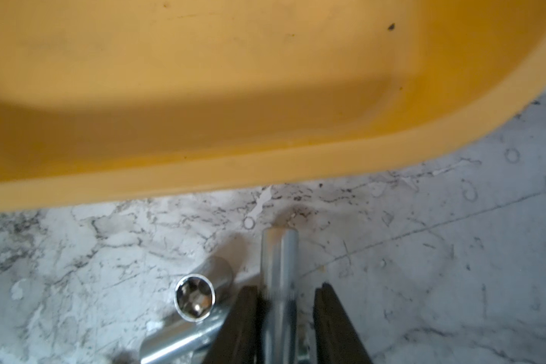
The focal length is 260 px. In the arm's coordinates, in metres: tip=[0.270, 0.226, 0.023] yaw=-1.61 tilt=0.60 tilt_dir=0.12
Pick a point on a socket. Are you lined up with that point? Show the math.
Socket: pixel (278, 270)
Going straight down, the gripper lands at: (289, 303)
Offset right in the picture: about -0.003 m
Offset up in the picture: about 0.014 m
Picture right, in the arm's axes = (cos(yaw), sin(yaw)) = (cos(-1.61), sin(-1.61)) = (-0.039, -0.999)
Picture up, in the arm's axes = (-sin(yaw), cos(yaw)) = (0.999, -0.039)
Move = offset right * picture right + offset up * picture up = -0.003 * (-0.039, -0.999) + 0.014 * (0.999, -0.039) = (0.014, 0.002) m
Target = tip + move = (0.270, 0.226) + (0.014, 0.002) = (0.284, 0.228) m
Length of the move = sqrt(0.014^2 + 0.002^2) = 0.014 m
Lined up (within 0.02 m)? 0.014 < 0.02, so yes
